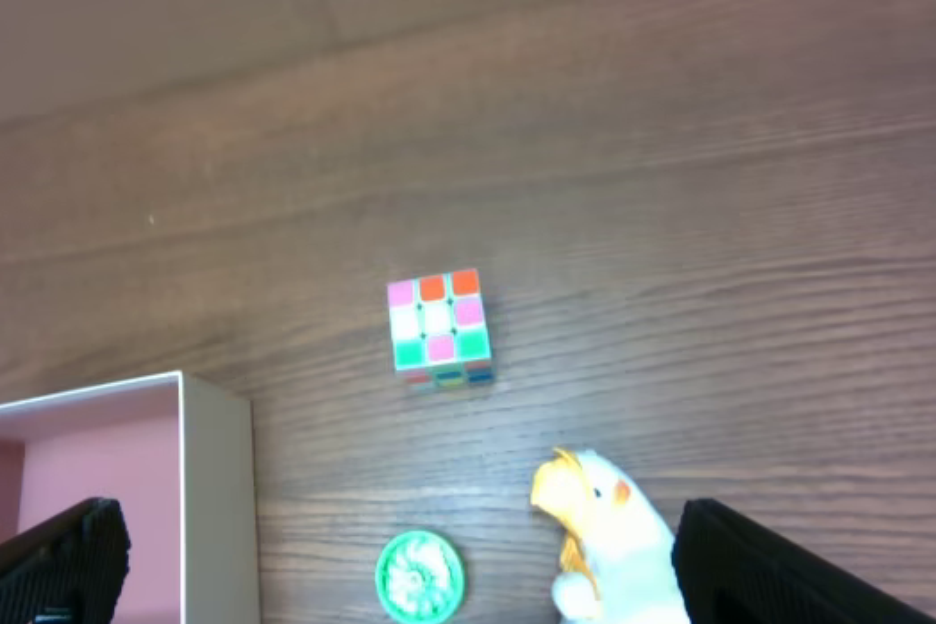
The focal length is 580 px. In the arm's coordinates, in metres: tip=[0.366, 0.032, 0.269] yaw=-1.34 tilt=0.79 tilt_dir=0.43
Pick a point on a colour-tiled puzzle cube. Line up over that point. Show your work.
Colour-tiled puzzle cube: at (442, 342)
Spot straight below the gripper: (485, 528)
Error right in the picture ≈ -0.017 m
Error up in the picture ≈ 0.102 m
Picture right, in the arm's axes = (cos(yaw), sin(yaw)) = (cos(-1.34), sin(-1.34)) = (0.229, -0.973)
Picture up, in the arm's axes = (-sin(yaw), cos(yaw)) = (0.973, 0.229)
Move = error right × picture right + error up × picture up = -0.017 × (0.229, -0.973) + 0.102 × (0.973, 0.229) = (0.095, 0.040) m
Goal = tip + move = (0.366, 0.032) + (0.095, 0.040) = (0.461, 0.072) m
Length of the move = √(0.095² + 0.040²) = 0.103 m
Lined up before the move (within 0.02 m)? 0.103 ≥ 0.02, so no
